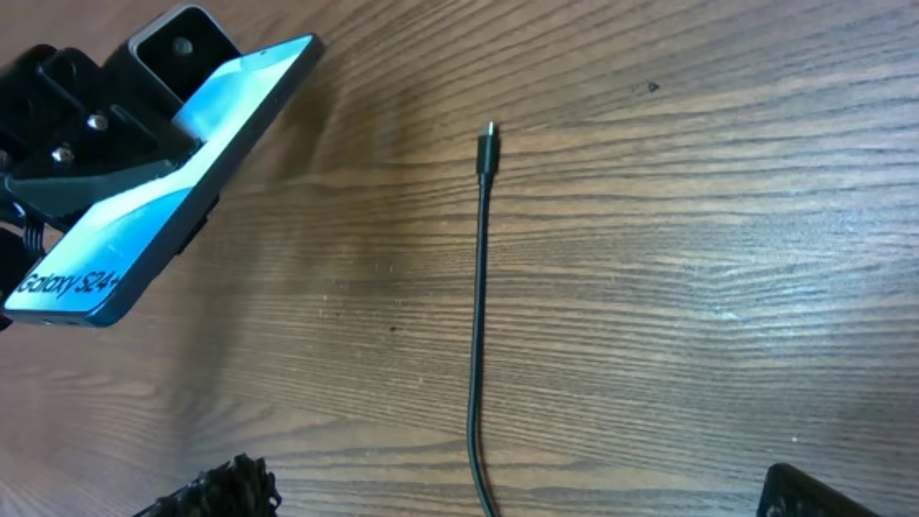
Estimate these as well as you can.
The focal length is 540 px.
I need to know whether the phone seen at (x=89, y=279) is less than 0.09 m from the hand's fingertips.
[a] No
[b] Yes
[a]
